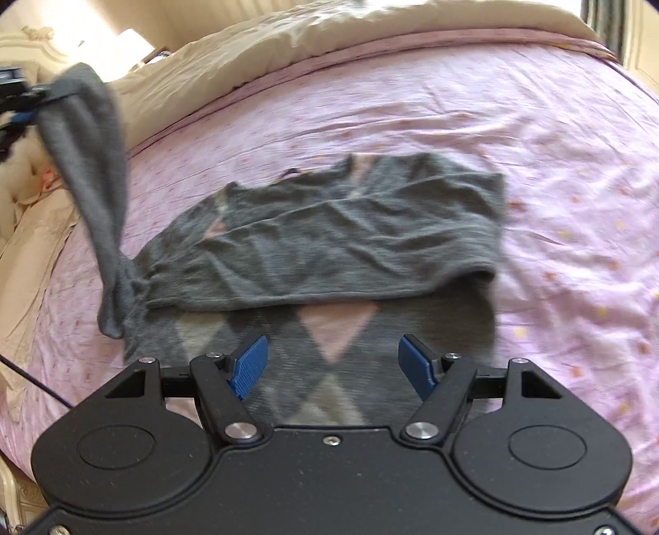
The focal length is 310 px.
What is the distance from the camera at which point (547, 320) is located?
0.20 m

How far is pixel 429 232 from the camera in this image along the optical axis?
25.9 centimetres

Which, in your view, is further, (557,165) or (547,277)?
(557,165)

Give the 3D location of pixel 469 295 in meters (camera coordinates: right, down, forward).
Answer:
(0.103, 0.018, 0.222)

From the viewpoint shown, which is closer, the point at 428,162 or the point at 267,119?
the point at 428,162

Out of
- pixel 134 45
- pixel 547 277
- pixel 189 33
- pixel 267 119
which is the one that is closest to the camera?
pixel 547 277

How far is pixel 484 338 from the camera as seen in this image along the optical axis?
0.664ft

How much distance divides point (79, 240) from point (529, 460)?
0.81 meters

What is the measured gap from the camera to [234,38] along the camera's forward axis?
68.5cm

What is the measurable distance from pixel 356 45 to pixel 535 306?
62.1cm

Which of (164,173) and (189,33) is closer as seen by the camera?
(164,173)

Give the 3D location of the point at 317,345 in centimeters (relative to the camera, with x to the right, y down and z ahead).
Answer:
(-1.5, 5.9, 24.2)

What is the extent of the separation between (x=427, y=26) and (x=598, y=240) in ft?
1.87

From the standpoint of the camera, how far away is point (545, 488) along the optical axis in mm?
34

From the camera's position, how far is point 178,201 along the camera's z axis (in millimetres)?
437

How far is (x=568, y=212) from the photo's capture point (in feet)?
0.77

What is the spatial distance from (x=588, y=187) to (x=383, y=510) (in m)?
0.36

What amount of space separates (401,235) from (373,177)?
0.09 m

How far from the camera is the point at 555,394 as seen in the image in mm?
64

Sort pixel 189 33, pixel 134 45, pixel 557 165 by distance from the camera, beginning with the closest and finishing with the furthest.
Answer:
pixel 557 165, pixel 134 45, pixel 189 33

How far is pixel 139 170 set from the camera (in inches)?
23.23

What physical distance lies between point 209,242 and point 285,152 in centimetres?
17.0

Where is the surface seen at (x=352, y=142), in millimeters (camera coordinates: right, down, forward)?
(22, -168, 377)
